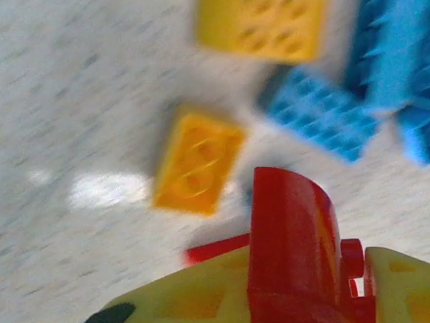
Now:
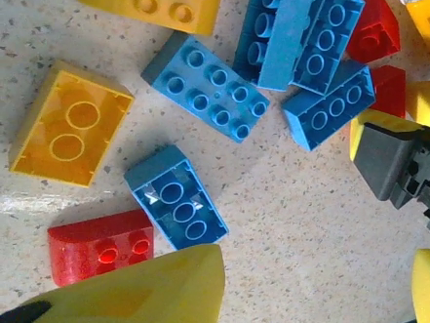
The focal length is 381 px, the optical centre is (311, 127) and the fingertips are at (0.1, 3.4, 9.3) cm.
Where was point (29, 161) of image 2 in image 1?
[167, 196]
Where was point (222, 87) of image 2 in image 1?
[332, 112]
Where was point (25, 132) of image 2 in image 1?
[163, 169]
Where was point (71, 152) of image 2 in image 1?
[198, 187]
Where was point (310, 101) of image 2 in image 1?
[427, 116]
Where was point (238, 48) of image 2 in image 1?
[347, 66]
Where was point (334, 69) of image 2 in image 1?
out of view
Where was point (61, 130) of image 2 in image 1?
[190, 168]
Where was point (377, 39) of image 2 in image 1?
out of view
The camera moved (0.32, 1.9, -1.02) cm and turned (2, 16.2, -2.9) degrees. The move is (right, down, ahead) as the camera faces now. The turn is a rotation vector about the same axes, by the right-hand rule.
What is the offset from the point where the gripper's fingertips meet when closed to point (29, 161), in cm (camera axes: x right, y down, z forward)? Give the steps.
In image 1: (167, 196)
Lens distortion: small
Corrected for the turn = (167, 196) rotated by (-2, -16.2, 2.9) degrees = (19, 211)
Shift in y = 211 - 161 = 50 px
Pixels from centre = 211 - 127 = 84 px
Depth = (focal length · move down - pixels from centre · move ahead) / shift = (381 · 1.9 - 84 · (-1.02)) / 50 = (723.9 - (-85.68)) / 50 = 809.58 / 50 = 16.2 cm
Right of the camera ≈ -12.2 cm
Down from the camera ≈ 1.5 cm
From the fingertips = (right, down, depth) - fingertips = (-12.2, 1.5, 16.2) - (0.1, 3.4, 9.3) = (-12.3, -1.9, 6.9) cm
If I closed now, would that point be between the fingertips? no
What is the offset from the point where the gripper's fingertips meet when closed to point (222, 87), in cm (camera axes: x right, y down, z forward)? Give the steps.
In image 1: (332, 112)
Lens distortion: small
Corrected for the turn = (332, 112) rotated by (-2, -16.2, 2.9) degrees = (223, 124)
Shift in y = 124 - 87 = 37 px
Pixels from centre = 124 - 127 = -3 px
Depth = (focal length · move down - pixels from centre · move ahead) / shift = (381 · 1.9 - (-3) · (-1.02)) / 37 = (723.9 - 3.06) / 37 = 720.84 / 37 = 19.5 cm
Right of the camera = (x - centre x) · depth / focal length = (222 - 311) · 19.5 / 381 = -4.6 cm
Down from the camera = (y - centre y) · depth / focal length = (87 - 127) · 19.5 / 381 = -2.0 cm
From the fingertips = (right, down, depth) - fingertips = (-4.6, -2.0, 19.5) - (0.1, 3.4, 9.3) = (-4.7, -5.4, 10.2) cm
If I closed now, would that point be between the fingertips? no
